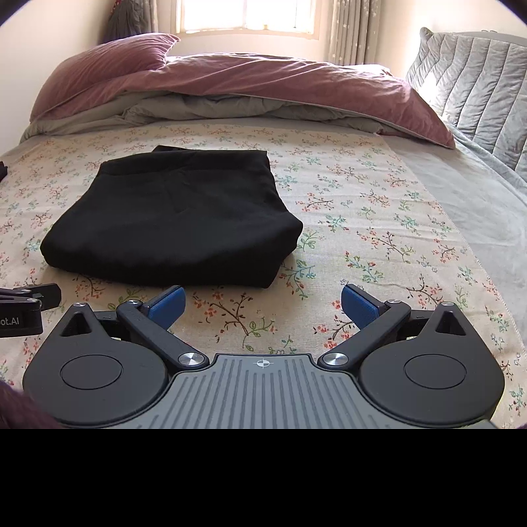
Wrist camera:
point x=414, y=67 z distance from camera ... 111.9 centimeters
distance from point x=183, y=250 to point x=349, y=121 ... 67.1 centimeters
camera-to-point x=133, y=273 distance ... 20.5 centimeters
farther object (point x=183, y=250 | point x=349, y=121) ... point x=349, y=121
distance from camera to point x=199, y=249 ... 21.7 centimeters
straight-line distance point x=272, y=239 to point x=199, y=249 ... 6.8 centimeters
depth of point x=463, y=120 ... 76.7 centimeters
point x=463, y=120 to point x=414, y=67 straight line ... 64.9 centimeters
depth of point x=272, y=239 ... 22.2 centimeters
